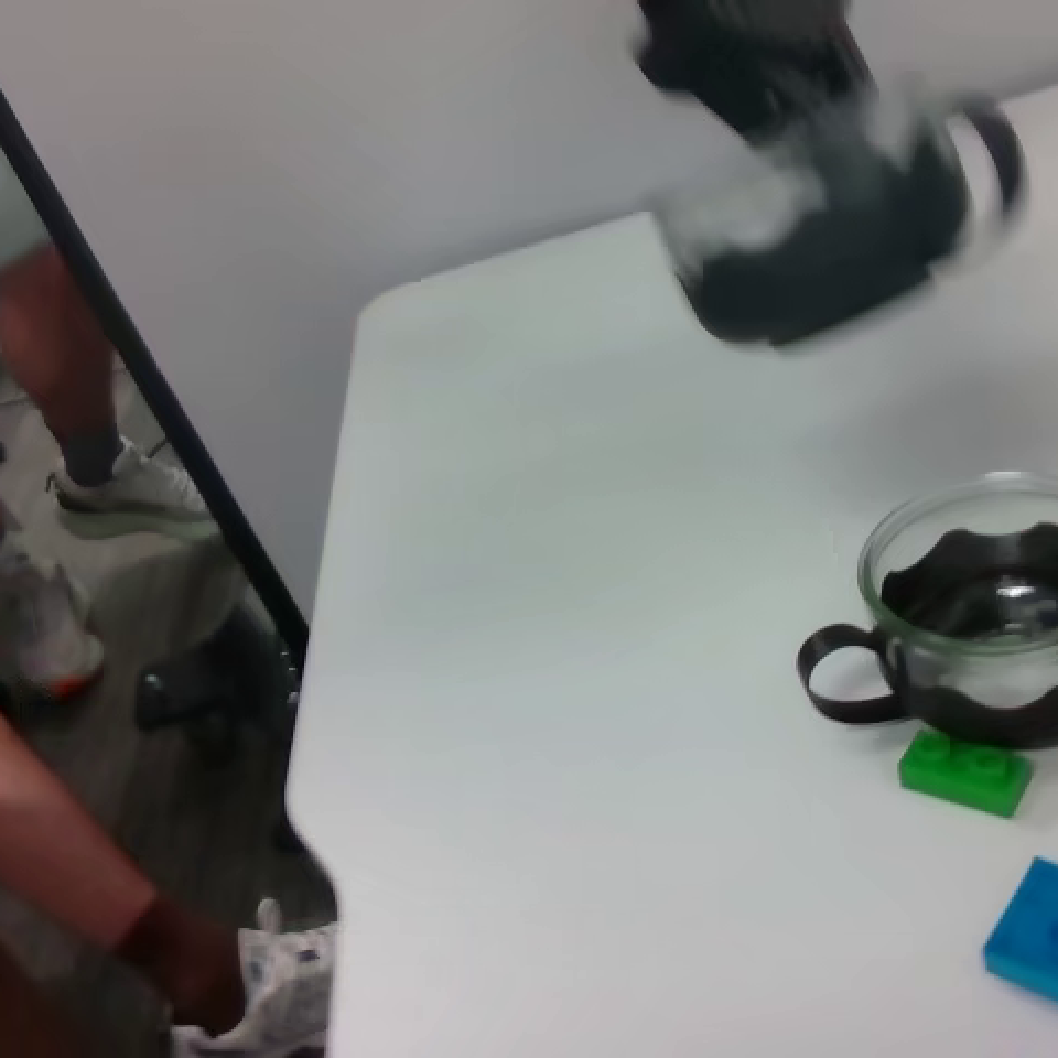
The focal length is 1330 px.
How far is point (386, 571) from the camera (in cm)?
53.7
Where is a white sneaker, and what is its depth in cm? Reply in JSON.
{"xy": [285, 964], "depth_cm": 116.3}
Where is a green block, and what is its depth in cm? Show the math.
Position in the image: (975, 776)
Edges: (905, 754), (1023, 790)
Apparent size = sqrt((1023 - 905)^2 + (790 - 754)^2) = 123 px
Real size ≈ 3.2 cm
Depth = focal length * real size / apparent size = 1330 * 3.2 / 123 = 34.6 cm
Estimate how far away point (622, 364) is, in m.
0.610
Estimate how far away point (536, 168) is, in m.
0.721
